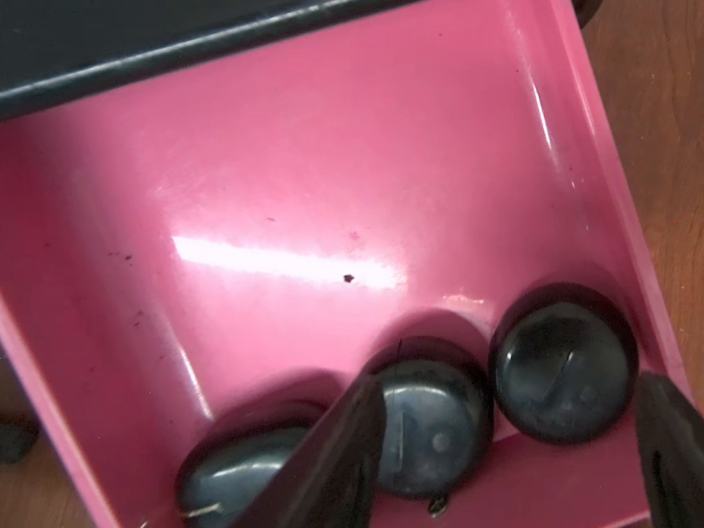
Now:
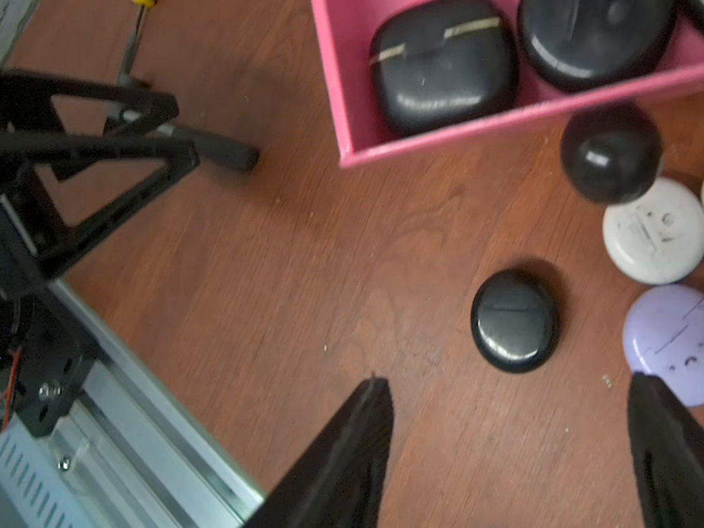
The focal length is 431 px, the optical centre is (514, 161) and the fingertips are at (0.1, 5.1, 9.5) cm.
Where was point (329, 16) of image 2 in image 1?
[100, 483]
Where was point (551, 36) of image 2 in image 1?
[382, 469]
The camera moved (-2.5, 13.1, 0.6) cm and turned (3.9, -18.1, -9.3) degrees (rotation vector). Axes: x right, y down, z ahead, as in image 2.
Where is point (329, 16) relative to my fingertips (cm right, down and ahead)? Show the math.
Same point in image 1: (100, 483)
Lens distortion: small
Without the rotation = (100, 483) rotated by (-3.9, 18.1, 9.3) degrees = (258, 403)
Disparity in y = 403 - 16 = 387 px
Pixels from centre = 403 - 161 = 242 px
Depth = (focal length * move down - pixels from centre * move ahead) / disparity = (431 * 13.1 - 242 * 0.6) / 387 = (5646.1 - 145.2) / 387 = 5500.9 / 387 = 14.2 cm
Right of the camera ≈ -6.1 cm
Down from the camera ≈ -4.4 cm
From the fingertips = (right, down, depth) - fingertips = (-6.1, -4.4, 14.2) - (0.1, 5.1, 9.5) = (-6.2, -9.5, 4.7) cm
Would closing now pinch that exact spot? no
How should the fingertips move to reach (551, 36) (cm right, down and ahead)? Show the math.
Same point in image 1: (382, 469)
Lens distortion: small
Without the rotation = (382, 469) rotated by (-3.9, 18.1, 9.3) degrees = (470, 480)
Disparity in y = 480 - 36 = 444 px
Pixels from centre = 480 - 161 = 319 px
Depth = (focal length * move down - pixels from centre * move ahead) / disparity = (431 * 13.1 - 319 * 0.6) / 444 = (5646.1 - 191.4) / 444 = 5454.7 / 444 = 12.3 cm
Right of the camera ≈ 1.0 cm
Down from the camera ≈ -3.3 cm
From the fingertips = (right, down, depth) - fingertips = (1.0, -3.3, 12.3) - (0.1, 5.1, 9.5) = (0.9, -8.4, 2.8) cm
Would closing now pinch that exact spot? no
